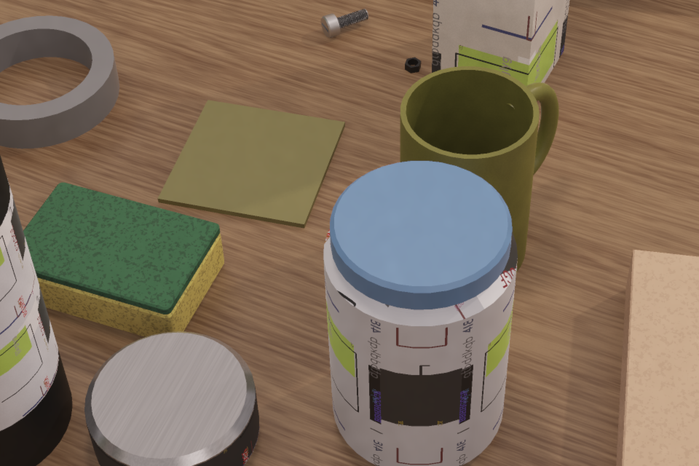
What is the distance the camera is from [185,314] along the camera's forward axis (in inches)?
28.87

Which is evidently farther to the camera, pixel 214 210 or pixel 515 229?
pixel 214 210

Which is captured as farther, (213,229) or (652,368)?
(213,229)

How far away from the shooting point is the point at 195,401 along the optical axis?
66.4cm

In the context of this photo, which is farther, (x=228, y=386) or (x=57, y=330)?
(x=57, y=330)

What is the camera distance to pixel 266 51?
0.903m

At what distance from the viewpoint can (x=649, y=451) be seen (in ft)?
2.096

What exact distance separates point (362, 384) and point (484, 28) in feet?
0.928

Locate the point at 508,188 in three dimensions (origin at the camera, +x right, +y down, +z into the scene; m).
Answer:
(0.083, -0.023, 0.701)

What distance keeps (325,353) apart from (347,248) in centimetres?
15.2

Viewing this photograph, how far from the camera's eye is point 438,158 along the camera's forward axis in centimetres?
68.3

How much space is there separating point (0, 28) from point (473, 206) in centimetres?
42.4

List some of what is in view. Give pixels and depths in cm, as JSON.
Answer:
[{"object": "jar", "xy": [419, 313], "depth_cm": 58.1}, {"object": "nut", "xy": [413, 68], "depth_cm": 88.0}]

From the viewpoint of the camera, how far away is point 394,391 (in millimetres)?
618

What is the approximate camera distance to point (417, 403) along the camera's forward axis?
622 millimetres

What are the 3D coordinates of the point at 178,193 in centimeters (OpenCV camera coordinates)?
(-10.2, -2.4, 80.9)

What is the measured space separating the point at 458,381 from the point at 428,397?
0.053ft

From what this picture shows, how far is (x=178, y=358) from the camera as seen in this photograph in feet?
2.240
